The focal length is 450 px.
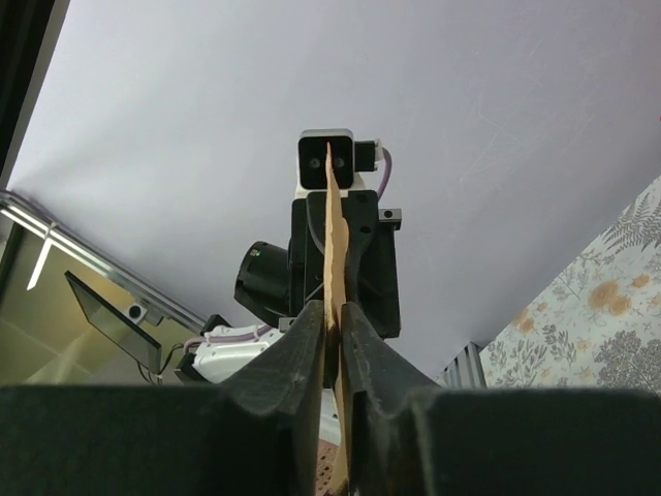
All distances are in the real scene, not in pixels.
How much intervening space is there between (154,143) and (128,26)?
0.624ft

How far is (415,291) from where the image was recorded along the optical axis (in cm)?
83.0

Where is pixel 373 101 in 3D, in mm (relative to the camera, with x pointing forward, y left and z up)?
(716, -69, 233)

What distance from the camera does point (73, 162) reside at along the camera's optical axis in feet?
2.792

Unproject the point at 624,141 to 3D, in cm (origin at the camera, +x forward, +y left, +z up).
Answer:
(67.4, -45.0, 16.3)

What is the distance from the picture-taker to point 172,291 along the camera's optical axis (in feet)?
3.034

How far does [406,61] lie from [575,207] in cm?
36.1

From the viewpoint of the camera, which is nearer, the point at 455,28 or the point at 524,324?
the point at 455,28

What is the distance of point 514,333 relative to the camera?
0.724 meters

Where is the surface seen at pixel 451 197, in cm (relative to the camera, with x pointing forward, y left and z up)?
(75.2, -20.5, 8.4)

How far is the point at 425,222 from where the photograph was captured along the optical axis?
776 mm

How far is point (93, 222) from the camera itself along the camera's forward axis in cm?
89.5

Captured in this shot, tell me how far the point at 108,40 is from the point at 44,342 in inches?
96.56

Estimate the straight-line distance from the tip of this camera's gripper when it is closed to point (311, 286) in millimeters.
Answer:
147

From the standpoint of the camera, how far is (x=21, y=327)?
8.515 ft

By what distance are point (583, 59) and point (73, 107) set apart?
84.9 cm

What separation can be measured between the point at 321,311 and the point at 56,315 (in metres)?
2.878

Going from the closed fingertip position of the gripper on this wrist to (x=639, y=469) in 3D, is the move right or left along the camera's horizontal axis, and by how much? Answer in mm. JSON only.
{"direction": "right", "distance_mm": 20}

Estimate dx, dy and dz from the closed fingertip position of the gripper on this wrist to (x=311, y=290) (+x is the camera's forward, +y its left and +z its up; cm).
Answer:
(14.5, 1.3, -0.8)

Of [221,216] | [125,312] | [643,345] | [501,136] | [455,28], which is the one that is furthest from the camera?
[125,312]

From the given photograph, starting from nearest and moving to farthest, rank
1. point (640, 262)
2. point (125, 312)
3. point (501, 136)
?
point (640, 262), point (501, 136), point (125, 312)

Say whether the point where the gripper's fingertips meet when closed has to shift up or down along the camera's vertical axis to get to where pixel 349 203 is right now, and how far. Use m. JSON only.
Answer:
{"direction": "up", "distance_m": 0.051}

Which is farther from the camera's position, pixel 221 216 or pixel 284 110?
pixel 221 216

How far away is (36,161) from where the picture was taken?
86.5 cm

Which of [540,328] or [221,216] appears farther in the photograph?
[221,216]

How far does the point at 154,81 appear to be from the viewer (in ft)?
2.506

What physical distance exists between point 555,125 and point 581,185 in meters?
0.109
